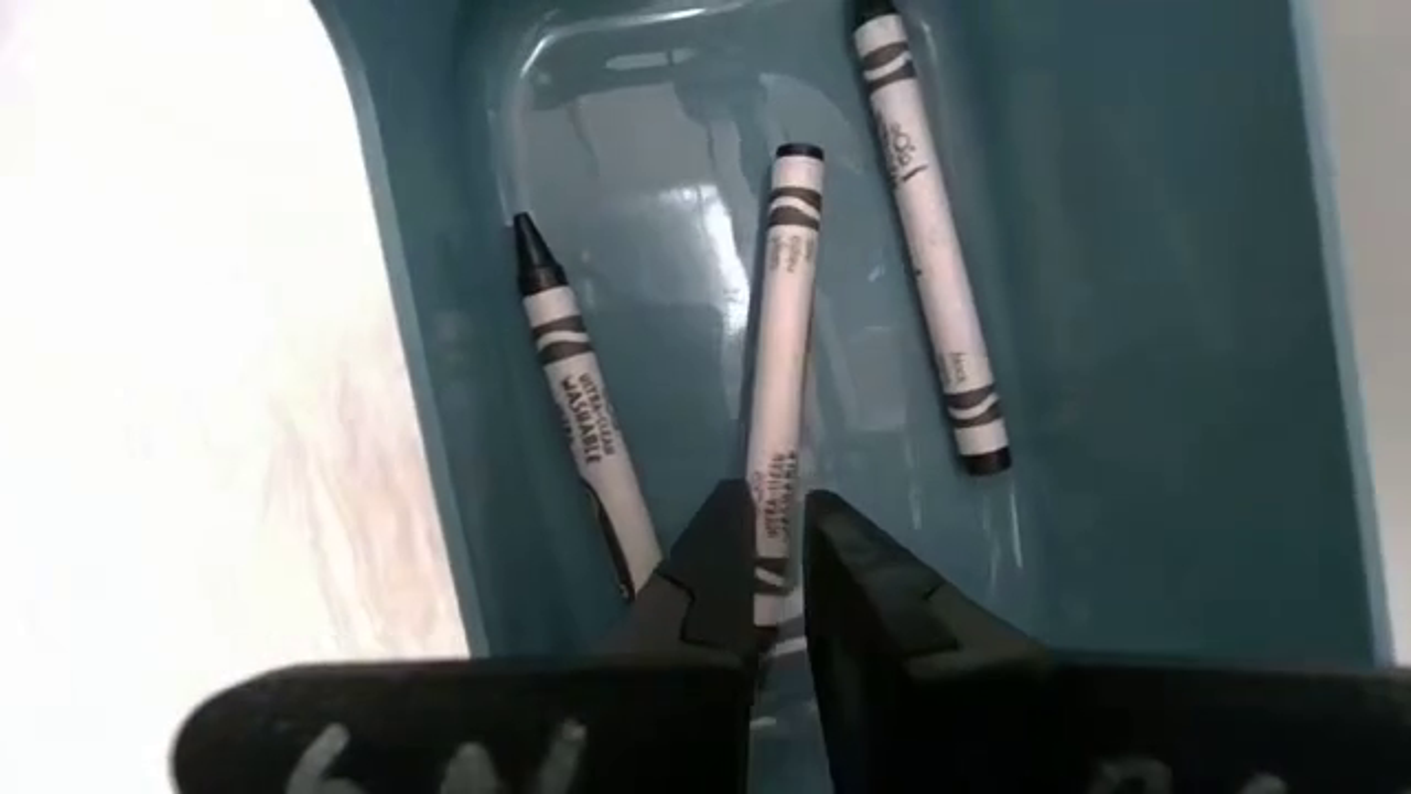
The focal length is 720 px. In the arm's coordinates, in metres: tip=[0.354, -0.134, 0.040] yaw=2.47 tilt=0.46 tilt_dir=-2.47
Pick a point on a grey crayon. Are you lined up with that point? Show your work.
Grey crayon: pixel (774, 387)
Going straight down, the gripper lands at: (764, 513)
Offset right in the image ≈ 0.000 m
Offset up in the image ≈ 0.021 m
Image right, in the arm's axes = (cos(yaw), sin(yaw)) = (cos(2.47), sin(2.47)) = (-0.783, 0.622)
Image up, in the arm's axes = (-sin(yaw), cos(yaw)) = (-0.622, -0.783)
Move = offset right × image right + offset up × image up = 0.000 × (-0.783, 0.622) + 0.021 × (-0.622, -0.783) = (-0.013, -0.016) m
New position = tip + move = (0.354, -0.134) + (-0.013, -0.016) = (0.341, -0.150) m
Length of the move = √((-0.013)² + (-0.016)²) = 0.021 m
Lined up (within 0.02 m)? 0.021 ≥ 0.02, so no
